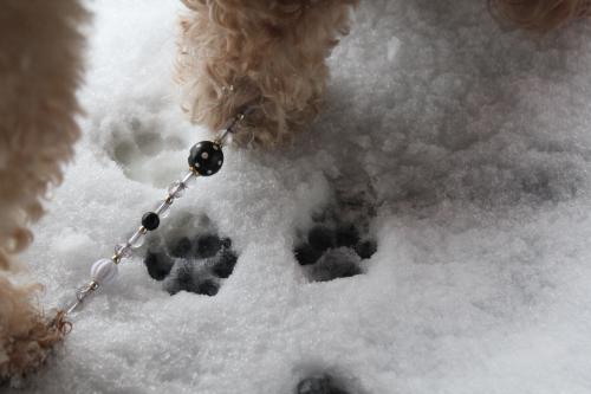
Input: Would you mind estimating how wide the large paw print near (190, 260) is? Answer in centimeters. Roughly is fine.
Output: Close to 5 cm.
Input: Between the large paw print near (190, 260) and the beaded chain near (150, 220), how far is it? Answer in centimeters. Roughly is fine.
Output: Close to 5 cm.
